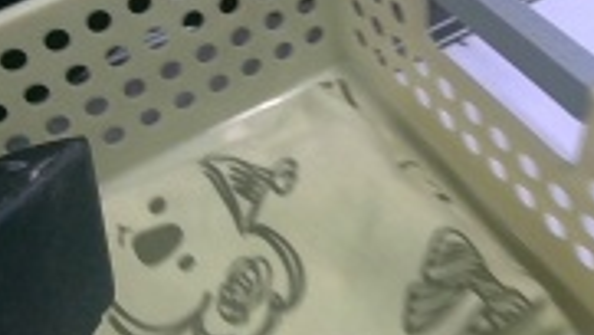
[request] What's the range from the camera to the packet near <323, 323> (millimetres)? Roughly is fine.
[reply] 204
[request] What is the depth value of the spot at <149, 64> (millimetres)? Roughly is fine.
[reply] 279
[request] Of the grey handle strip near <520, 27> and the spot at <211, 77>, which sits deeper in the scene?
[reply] spot at <211, 77>
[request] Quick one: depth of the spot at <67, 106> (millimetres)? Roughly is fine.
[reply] 274
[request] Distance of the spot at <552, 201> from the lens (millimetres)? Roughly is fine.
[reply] 217
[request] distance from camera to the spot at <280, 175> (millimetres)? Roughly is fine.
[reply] 230
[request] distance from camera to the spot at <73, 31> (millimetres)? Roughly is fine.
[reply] 257
